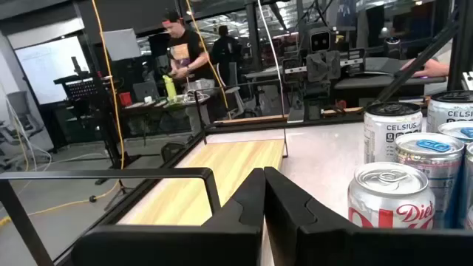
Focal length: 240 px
fingertip plane to the canned beverage at column 392, row 198: 63 millimetres
the soda can at column 429, row 151 horizontal offset from tool tip: Right: 165 millimetres
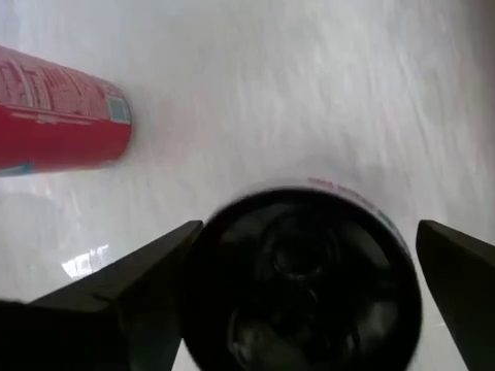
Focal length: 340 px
fingertip plane to the red can: 65 millimetres
the red can horizontal offset from tool tip: Left: 125 millimetres
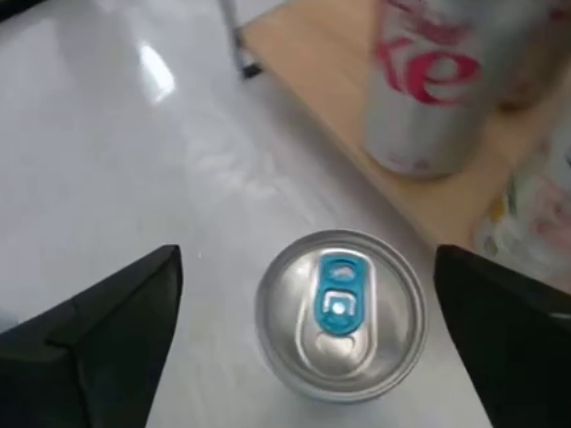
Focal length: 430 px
fingertip plane to the can at column 461, row 8: 64 millimetres
the can at column 461, row 8 horizontal offset from tool tip: Right: 56 millimetres
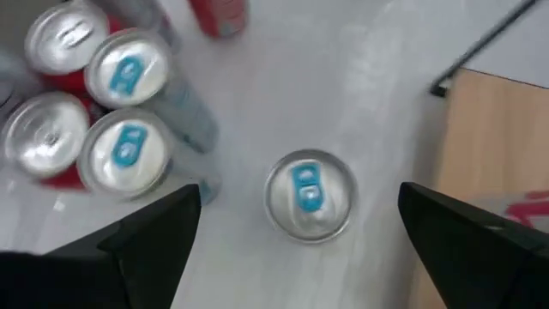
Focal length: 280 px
fingertip plane to the red can at column 221, row 14: 206 millimetres
the red can at column 221, row 14 horizontal offset from tool tip: Left: 60 millimetres
